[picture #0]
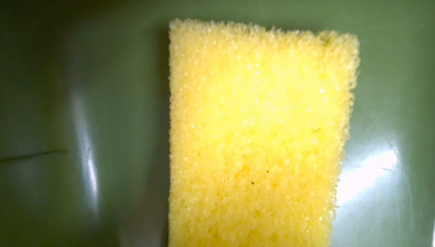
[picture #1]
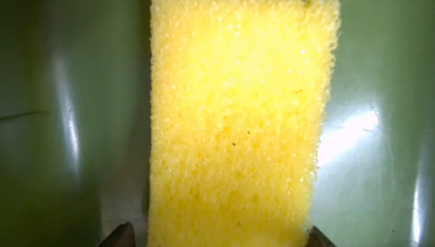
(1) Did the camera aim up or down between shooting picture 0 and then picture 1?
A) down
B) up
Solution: A
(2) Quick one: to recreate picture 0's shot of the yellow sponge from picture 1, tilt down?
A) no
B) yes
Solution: A
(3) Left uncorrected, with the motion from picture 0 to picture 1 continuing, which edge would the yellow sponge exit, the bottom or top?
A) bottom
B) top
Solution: B
